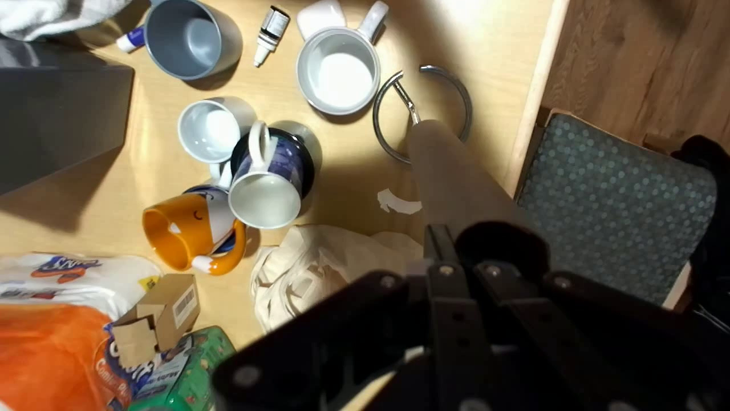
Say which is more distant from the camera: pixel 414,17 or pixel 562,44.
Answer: pixel 562,44
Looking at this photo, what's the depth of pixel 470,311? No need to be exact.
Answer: 99 mm
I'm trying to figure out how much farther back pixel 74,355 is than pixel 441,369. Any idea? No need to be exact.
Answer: 418 mm
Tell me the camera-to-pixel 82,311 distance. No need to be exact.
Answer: 541 mm
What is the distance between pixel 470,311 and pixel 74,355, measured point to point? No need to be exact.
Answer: 565 mm
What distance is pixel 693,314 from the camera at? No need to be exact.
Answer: 983 mm
